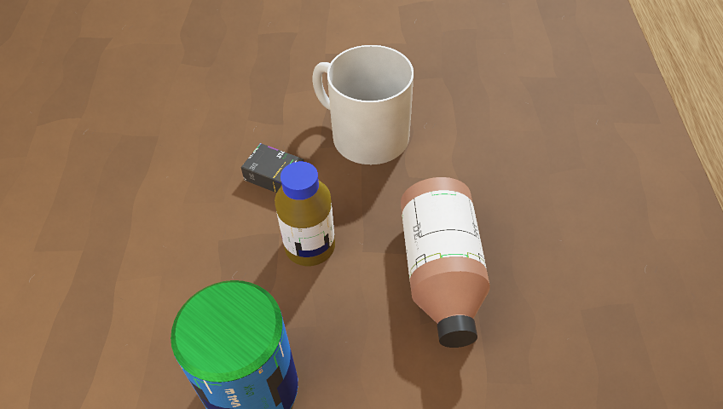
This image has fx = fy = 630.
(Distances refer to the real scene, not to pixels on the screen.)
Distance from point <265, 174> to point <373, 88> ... 153 millimeters
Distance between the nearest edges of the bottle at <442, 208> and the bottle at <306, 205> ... 62 millimeters
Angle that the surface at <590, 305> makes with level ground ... 0°
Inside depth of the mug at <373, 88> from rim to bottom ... 81 millimeters
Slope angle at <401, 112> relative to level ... 90°
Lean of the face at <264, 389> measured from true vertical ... 0°
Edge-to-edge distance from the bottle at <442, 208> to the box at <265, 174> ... 113 millimeters
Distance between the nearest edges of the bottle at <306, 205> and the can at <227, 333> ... 83 millimeters
